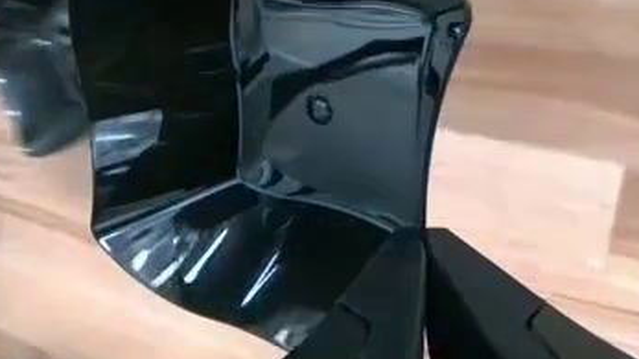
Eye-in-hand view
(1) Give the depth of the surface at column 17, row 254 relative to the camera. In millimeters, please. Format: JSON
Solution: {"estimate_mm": 371}
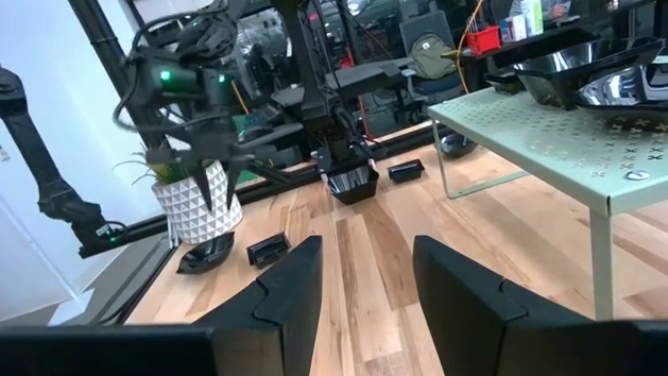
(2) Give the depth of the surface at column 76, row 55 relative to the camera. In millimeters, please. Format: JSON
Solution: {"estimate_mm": 2661}
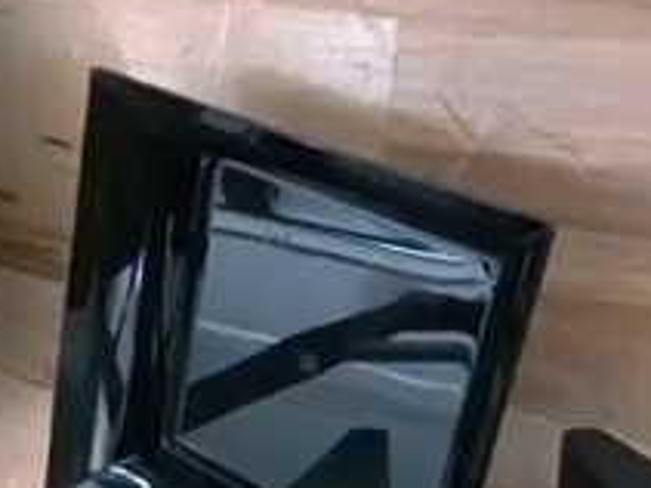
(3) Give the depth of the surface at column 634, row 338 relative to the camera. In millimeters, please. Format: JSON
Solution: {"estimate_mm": 110}
